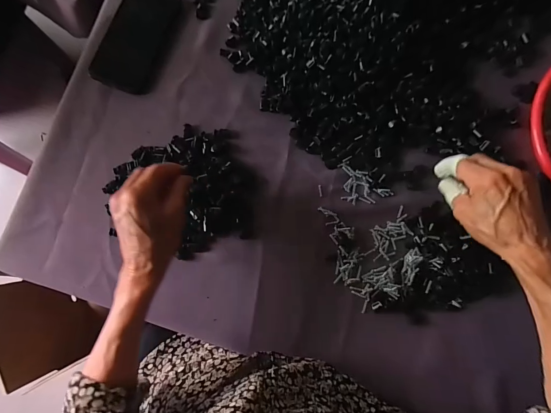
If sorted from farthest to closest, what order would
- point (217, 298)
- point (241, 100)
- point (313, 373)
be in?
point (241, 100)
point (217, 298)
point (313, 373)

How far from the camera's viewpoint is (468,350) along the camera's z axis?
384mm

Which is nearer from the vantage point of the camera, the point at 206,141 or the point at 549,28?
the point at 206,141

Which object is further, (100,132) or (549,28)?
(549,28)

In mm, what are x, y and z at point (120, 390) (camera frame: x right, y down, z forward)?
(-136, 161, 257)

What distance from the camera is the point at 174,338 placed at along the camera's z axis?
41.6cm

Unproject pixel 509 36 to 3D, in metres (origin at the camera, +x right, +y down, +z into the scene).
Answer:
(0.313, -0.230, 0.458)

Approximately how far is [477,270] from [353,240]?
14.4cm

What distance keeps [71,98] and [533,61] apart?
2.053ft

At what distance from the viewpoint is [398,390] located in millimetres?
371

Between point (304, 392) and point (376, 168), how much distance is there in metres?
0.28

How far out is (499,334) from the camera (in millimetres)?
386

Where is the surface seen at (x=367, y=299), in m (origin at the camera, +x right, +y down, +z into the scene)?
(0.110, 0.113, 0.387)

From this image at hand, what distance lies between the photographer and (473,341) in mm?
386

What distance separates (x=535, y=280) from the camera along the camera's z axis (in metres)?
0.30

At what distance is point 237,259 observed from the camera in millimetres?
389

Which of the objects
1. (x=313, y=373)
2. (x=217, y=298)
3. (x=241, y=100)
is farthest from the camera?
(x=241, y=100)

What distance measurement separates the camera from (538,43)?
45.8 centimetres

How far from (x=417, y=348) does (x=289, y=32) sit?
42.4cm

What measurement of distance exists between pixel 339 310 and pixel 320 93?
275 mm

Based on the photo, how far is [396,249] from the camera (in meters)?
0.40

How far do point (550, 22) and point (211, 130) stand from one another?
479 mm

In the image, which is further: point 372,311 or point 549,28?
point 549,28
